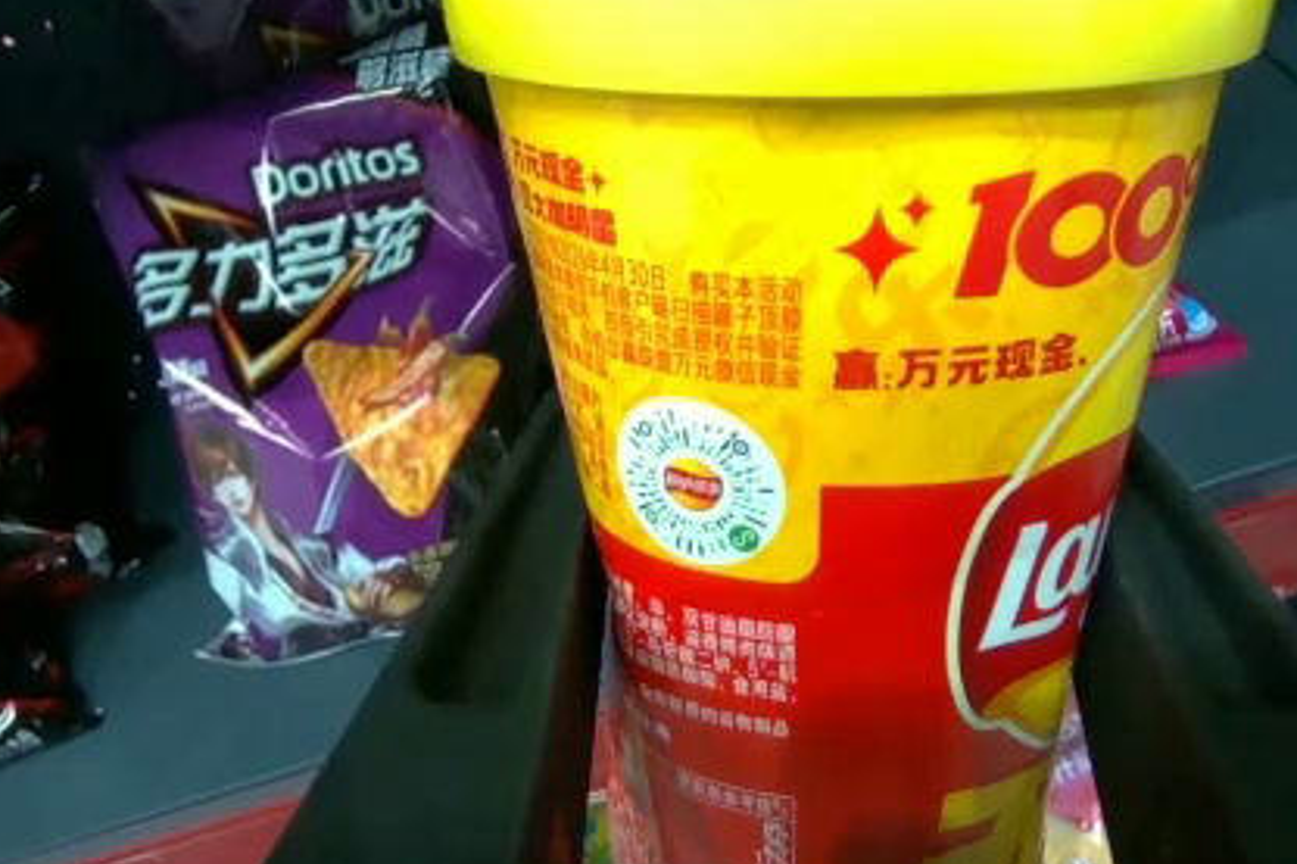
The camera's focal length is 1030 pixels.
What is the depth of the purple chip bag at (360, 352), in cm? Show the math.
Real span ~ 12.8 cm
Edges: (170, 397), (489, 323)
Apparent span = sqrt((489 - 170)**2 + (397 - 323)**2) = 327 px
Depth = focal length * real span / apparent span = 1030 * 12.8 / 327 = 40.3 cm
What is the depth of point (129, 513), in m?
0.542
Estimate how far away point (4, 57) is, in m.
0.493
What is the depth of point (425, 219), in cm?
39.9
